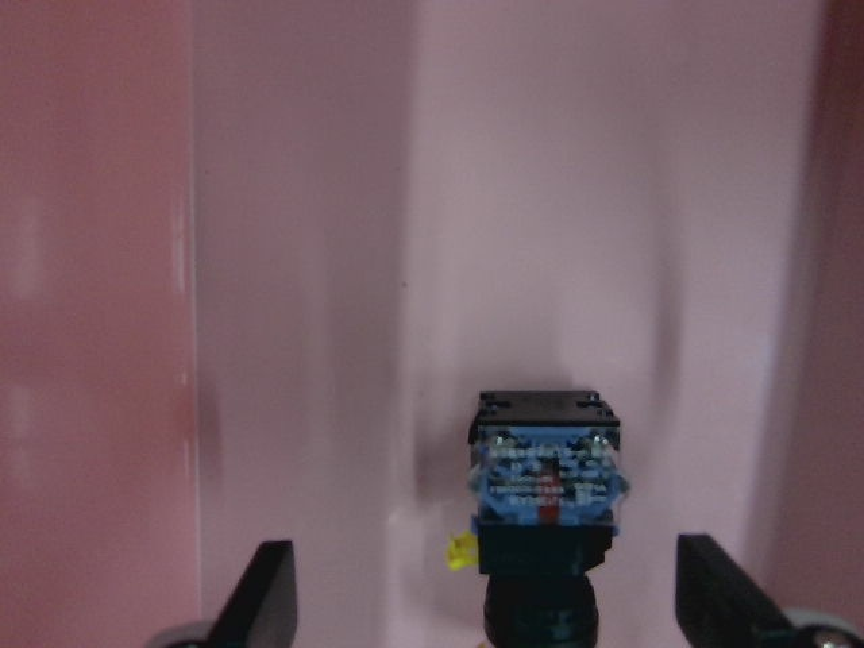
estimated depth of the button seen at (547, 494)	14.0 cm
gripper-frame up/down to the button seen at (547, 494)	2.2 cm up
fingertip-to-button seen at (547, 494) lateral offset	1.3 cm to the right
